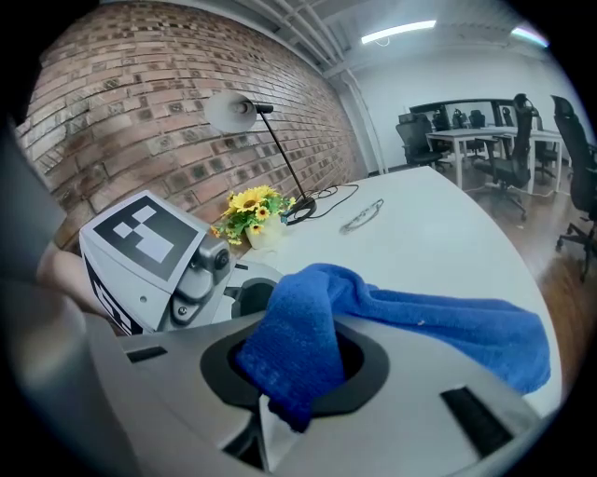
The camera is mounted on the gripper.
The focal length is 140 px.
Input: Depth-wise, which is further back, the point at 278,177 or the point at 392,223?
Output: The point at 278,177
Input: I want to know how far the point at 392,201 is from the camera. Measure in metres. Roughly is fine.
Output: 0.32m
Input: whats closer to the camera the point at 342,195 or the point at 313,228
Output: The point at 313,228
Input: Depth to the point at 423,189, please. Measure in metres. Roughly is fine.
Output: 0.29m
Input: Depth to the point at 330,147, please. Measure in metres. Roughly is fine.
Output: 1.22m
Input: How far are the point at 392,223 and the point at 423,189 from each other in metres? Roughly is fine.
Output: 0.19m
